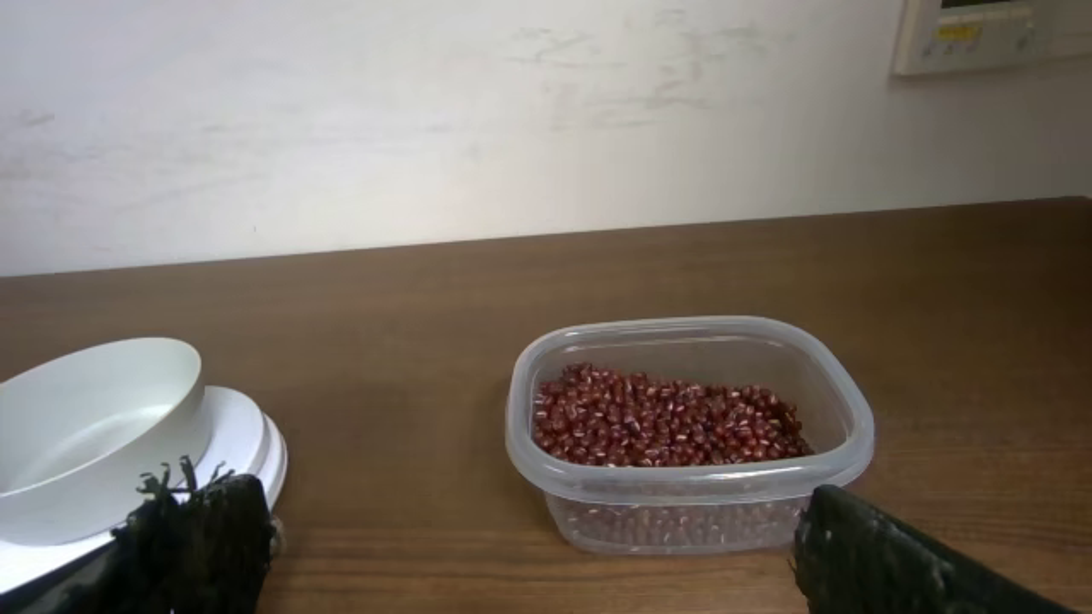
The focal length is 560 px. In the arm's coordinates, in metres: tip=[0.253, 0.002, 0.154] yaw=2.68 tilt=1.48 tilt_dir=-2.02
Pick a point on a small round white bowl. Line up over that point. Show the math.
Small round white bowl: at (104, 418)
Going straight down, the gripper lands: below the image
Error right in the image ≈ -0.274 m
Error up in the image ≈ 0.183 m
Image right, in the arm's axes = (cos(yaw), sin(yaw)) = (cos(2.68), sin(2.68)) = (-0.895, 0.445)
Image up, in the arm's axes = (-sin(yaw), cos(yaw)) = (-0.445, -0.895)
Move = error right · image right + error up · image up = -0.274 · (-0.895, 0.445) + 0.183 · (-0.445, -0.895) = (0.164, -0.286) m
New position = tip + move = (0.253, 0.002) + (0.164, -0.286) = (0.417, -0.284) m
Distance to move = √(0.164² + (-0.286)²) = 0.330 m
Already lined up (within 0.02 m)? 0.330 ≥ 0.02, so no
